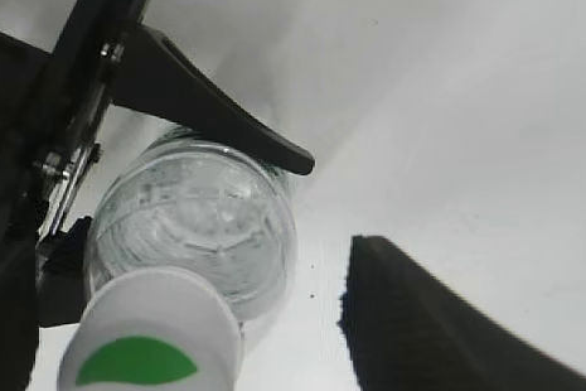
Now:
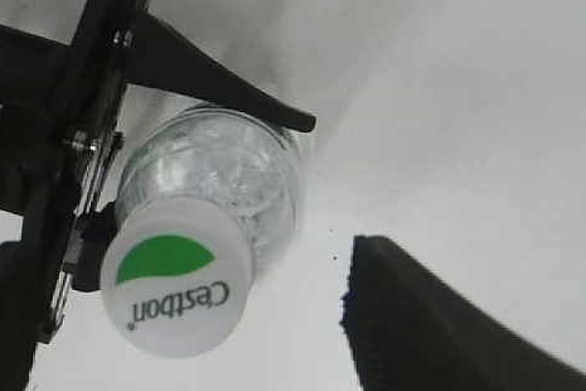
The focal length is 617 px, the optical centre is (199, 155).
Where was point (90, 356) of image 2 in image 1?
[43, 370]
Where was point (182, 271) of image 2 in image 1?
[155, 381]
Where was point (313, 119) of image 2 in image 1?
[311, 162]
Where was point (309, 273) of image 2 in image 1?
[285, 308]
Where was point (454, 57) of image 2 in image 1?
[464, 100]
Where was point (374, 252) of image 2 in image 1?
on the gripper
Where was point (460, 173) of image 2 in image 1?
[456, 222]
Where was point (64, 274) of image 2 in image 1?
hidden
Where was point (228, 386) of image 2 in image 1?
out of view
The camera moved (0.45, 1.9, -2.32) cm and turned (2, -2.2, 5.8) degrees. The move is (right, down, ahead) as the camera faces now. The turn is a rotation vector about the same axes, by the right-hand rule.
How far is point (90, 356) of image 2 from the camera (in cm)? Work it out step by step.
In image 1: (43, 370)
Lens distortion: small
With the camera's turn undone = (43, 370) rotated by (-2, 2.2, -5.8) degrees = (90, 406)
Parallax in y = 406 - 356 = 50 px
Pixels from centre = 406 - 155 = 251 px
Depth = (focal length * move down - pixels from centre * move ahead) / parallax = (617 * 1.9 - 251 * (-2.32)) / 50 = (1172.3 - (-582.32)) / 50 = 1754.62 / 50 = 35.1 cm
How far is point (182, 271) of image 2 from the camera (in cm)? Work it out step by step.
In image 1: (155, 381)
Lens distortion: small
With the camera's turn undone = (155, 381) rotated by (-2, 2.2, -5.8) degrees = (203, 408)
Parallax in y = 408 - 271 = 137 px
Pixels from centre = 408 - 155 = 253 px
Depth = (focal length * move down - pixels from centre * move ahead) / parallax = (617 * 1.9 - 253 * (-2.32)) / 137 = (1172.3 - (-586.96)) / 137 = 1759.26 / 137 = 12.8 cm
